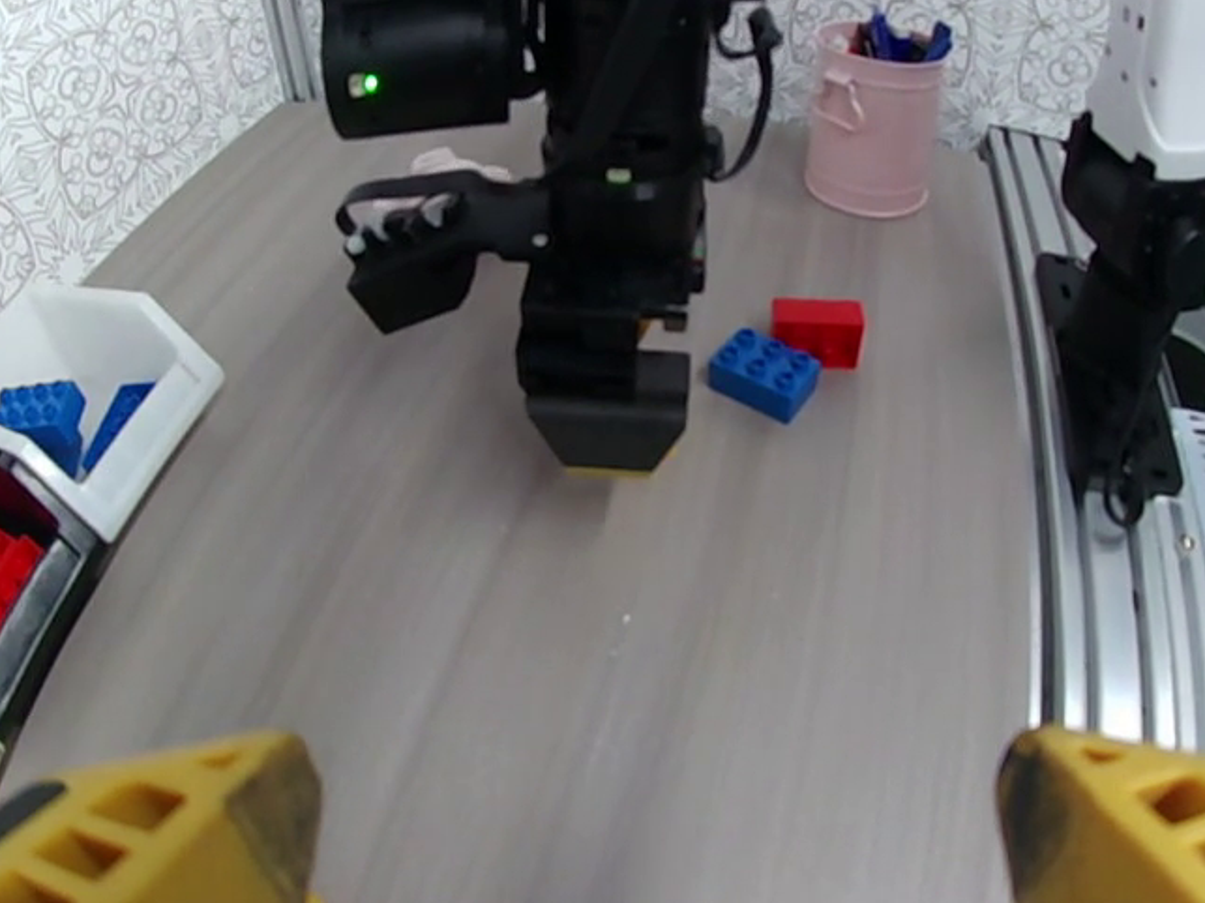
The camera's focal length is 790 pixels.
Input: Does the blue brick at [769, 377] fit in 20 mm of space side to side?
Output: no
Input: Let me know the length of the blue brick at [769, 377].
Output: 51 mm.
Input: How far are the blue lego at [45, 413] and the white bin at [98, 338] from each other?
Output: Roughly 80 mm.
